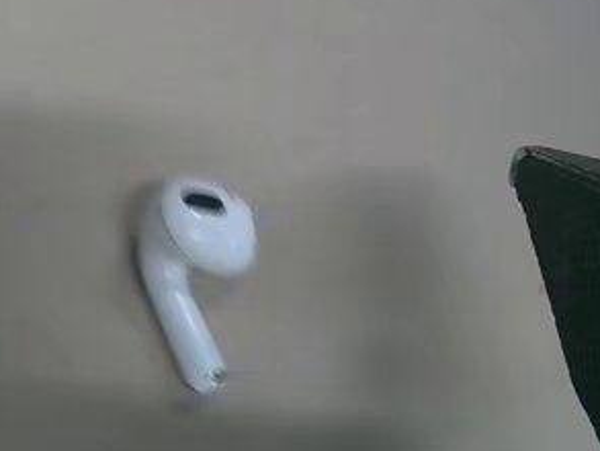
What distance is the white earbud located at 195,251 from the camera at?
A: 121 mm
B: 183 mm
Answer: A
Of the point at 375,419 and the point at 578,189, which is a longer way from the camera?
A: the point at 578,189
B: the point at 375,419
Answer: B
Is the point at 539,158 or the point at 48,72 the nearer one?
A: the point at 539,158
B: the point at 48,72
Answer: A
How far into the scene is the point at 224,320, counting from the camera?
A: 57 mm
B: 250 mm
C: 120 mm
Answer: C
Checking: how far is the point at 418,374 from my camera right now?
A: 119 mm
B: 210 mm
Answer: A
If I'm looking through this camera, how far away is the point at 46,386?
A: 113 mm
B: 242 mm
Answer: A
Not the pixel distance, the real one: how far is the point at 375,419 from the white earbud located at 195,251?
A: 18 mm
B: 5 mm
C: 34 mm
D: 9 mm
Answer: C
